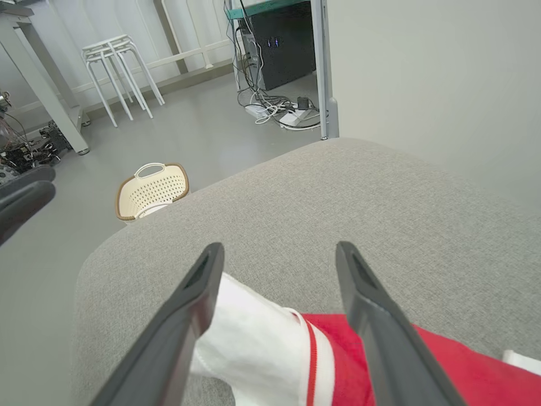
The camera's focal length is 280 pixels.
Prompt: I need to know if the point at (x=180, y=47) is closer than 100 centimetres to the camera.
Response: No.

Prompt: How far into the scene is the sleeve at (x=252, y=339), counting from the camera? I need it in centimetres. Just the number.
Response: 14.4

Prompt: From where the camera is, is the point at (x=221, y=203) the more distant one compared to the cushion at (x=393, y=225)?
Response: Yes.

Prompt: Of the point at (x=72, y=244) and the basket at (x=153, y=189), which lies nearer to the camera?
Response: basket at (x=153, y=189)

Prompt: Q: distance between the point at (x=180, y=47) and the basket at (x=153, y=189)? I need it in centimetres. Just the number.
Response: 199.2

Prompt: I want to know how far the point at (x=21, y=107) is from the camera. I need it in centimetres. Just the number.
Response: 214.5

